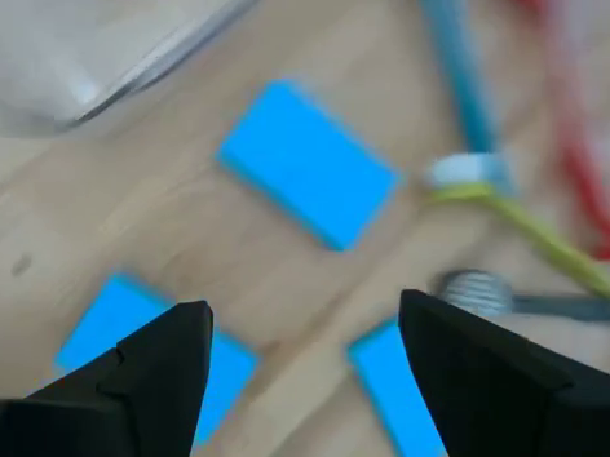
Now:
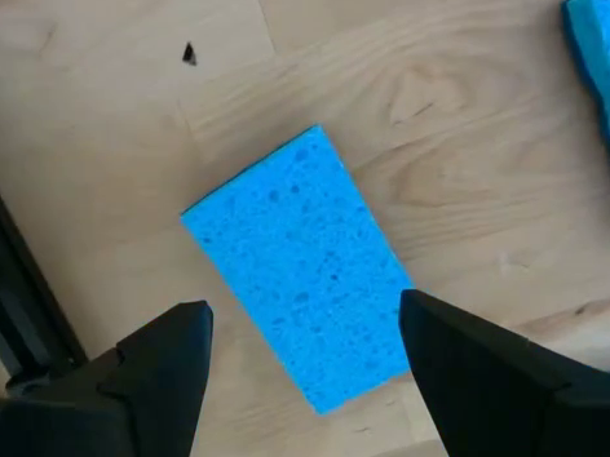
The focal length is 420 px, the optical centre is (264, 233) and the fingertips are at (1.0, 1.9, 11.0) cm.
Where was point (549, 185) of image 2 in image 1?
[267, 244]
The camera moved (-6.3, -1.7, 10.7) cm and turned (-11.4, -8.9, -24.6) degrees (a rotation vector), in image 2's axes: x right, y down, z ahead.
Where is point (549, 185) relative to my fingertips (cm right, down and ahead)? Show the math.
Same point in image 1: (267, 244)
Lens distortion: small
Without the rotation = (267, 244) rotated by (11.4, 8.9, 24.6) degrees = (345, 176)
Shift in x = 345 - 549 = -204 px
Pixels from centre = 345 - 264 = 81 px
Depth = (focal length × move right - pixels from centre × move ahead) / shift = (420 × (-6.3) - 81 × 10.7) / (-204) = (-2646 - 866.7) / (-204) = -3512.7 / (-204) = 17.2 cm
Right of the camera ≈ 11.8 cm
Down from the camera ≈ -2.0 cm
From the fingertips = (right, down, depth) - fingertips = (11.8, -2.0, 17.2) - (1.0, 1.9, 11.0) = (10.8, -3.9, 6.2) cm
If I closed now, would that point be between the fingertips? no
